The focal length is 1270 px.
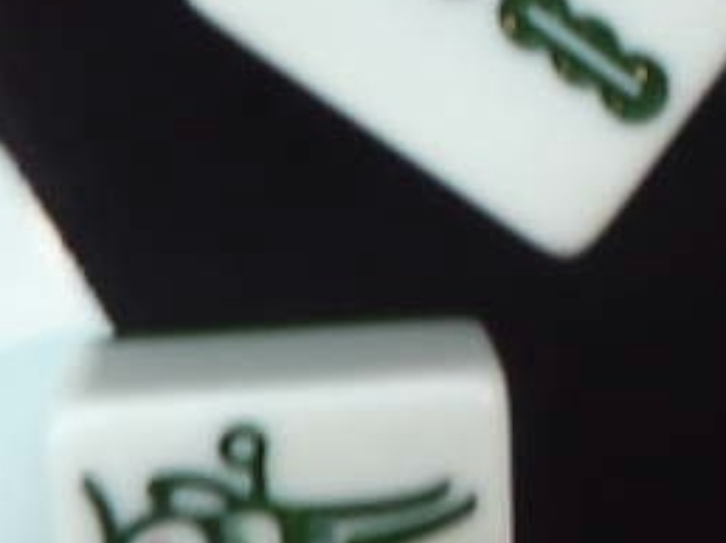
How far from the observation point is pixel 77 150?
136 mm

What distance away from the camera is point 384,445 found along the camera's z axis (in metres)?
0.121

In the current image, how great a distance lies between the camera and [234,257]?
0.457 ft

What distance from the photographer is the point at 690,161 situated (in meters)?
0.138

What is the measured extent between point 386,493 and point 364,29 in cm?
4.4

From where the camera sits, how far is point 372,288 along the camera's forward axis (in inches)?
5.53

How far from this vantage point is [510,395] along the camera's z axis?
0.471 ft

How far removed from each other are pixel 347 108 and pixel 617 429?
0.179ft

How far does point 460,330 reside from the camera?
0.136 metres

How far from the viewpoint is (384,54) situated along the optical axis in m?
0.112

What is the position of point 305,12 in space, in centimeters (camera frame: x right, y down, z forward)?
(-0.5, -2.2, 11.1)

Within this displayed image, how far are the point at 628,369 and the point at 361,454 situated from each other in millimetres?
38

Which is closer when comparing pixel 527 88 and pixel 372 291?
pixel 527 88

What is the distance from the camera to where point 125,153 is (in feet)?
0.447

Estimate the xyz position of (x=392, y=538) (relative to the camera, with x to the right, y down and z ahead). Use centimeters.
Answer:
(0.3, 2.6, 12.3)

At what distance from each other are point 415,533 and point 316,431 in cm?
1.4

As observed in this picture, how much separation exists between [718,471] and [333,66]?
69 mm

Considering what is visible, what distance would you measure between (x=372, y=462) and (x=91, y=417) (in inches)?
1.04

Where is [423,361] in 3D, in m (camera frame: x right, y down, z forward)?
(0.006, 0.009, 0.125)
